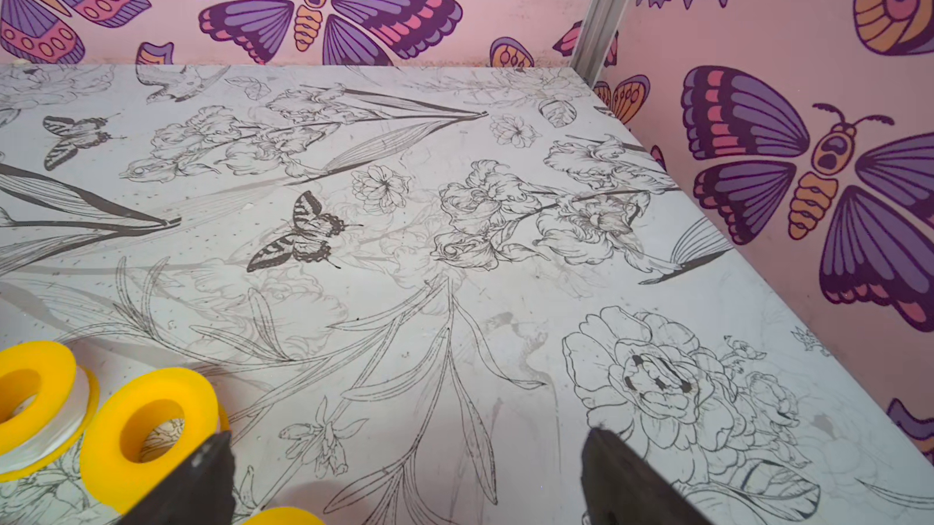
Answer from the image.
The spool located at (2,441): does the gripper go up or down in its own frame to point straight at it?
Go down.
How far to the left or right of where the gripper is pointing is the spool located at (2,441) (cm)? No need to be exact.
Just about 19cm left.
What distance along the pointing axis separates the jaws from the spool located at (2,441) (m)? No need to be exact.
Roughly 0.06m ahead of the tips.
